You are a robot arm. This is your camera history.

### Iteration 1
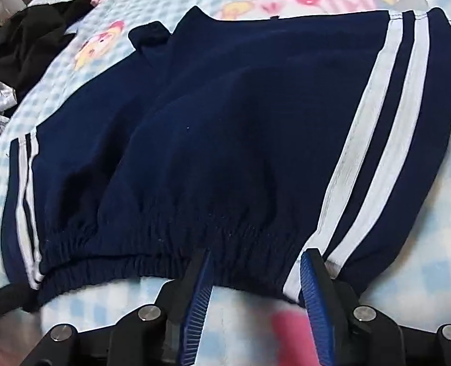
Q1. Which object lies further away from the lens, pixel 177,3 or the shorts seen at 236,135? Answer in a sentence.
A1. I think pixel 177,3.

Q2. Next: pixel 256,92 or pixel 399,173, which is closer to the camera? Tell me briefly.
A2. Pixel 399,173, it seems.


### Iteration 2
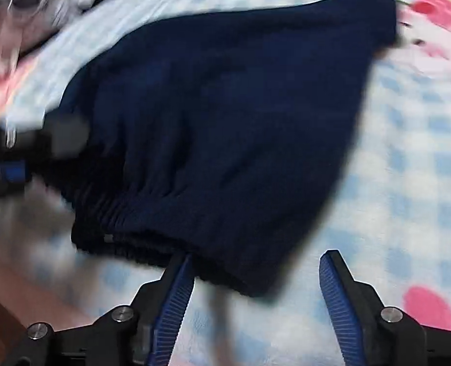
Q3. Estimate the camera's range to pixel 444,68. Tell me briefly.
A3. Roughly 0.174m.

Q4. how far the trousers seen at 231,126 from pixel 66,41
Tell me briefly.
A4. Estimated: 0.303m.

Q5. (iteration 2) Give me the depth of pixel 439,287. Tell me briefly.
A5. About 0.102m from the camera.

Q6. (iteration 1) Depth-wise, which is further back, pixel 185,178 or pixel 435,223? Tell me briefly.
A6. Farther: pixel 185,178

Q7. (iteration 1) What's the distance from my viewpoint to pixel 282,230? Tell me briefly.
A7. 0.136m or so.

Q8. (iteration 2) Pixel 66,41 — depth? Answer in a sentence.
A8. I'd estimate 0.316m.

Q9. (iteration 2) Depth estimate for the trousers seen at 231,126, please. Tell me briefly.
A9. 0.156m, roughly.

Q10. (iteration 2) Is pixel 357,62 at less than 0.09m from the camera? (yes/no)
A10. no

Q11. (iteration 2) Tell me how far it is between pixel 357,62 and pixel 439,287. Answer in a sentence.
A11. My estimate is 0.147m.

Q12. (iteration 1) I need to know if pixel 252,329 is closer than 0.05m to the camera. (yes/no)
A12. no

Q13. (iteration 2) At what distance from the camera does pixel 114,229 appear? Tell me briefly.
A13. 0.141m, roughly.

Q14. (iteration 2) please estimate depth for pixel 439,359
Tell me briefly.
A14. Maybe 0.053m.

